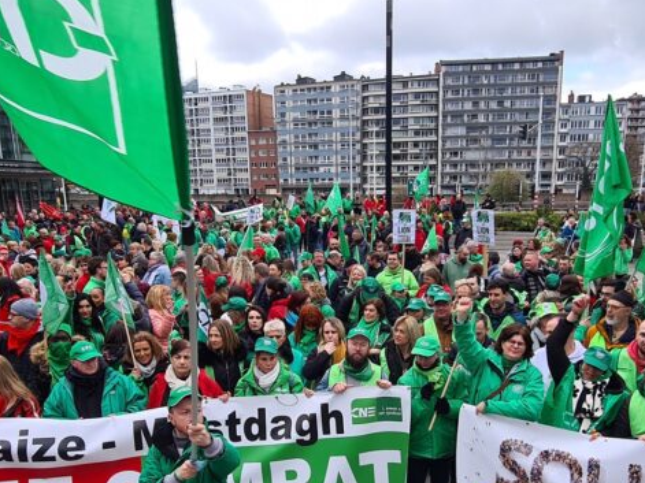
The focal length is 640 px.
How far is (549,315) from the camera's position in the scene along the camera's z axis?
611 cm

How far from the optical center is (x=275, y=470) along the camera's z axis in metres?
4.89

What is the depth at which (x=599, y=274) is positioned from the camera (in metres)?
8.65

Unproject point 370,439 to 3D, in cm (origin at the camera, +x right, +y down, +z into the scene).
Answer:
(39, 160, 497)

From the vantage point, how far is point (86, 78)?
2.52m

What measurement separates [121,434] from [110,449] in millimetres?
136

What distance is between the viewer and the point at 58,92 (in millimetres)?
2573

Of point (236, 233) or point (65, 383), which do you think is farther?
point (236, 233)

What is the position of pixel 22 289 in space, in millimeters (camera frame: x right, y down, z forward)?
(-3835, 670, 8533)

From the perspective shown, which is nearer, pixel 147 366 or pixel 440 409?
pixel 440 409

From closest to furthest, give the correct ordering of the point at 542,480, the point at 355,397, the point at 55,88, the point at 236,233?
the point at 55,88, the point at 542,480, the point at 355,397, the point at 236,233

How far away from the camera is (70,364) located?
17.4ft

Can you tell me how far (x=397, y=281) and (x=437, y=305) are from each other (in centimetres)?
374

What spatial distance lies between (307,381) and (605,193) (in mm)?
5475

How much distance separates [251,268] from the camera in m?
10.3

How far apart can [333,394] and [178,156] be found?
2975mm

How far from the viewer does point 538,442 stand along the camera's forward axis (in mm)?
4216

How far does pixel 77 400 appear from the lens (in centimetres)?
505

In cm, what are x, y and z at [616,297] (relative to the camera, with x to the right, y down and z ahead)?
(292, 57, 616)

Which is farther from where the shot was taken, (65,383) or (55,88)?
(65,383)

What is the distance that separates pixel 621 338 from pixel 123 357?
4863 mm

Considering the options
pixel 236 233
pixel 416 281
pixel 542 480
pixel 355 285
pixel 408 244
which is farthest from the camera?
pixel 236 233

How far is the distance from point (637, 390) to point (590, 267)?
468 centimetres
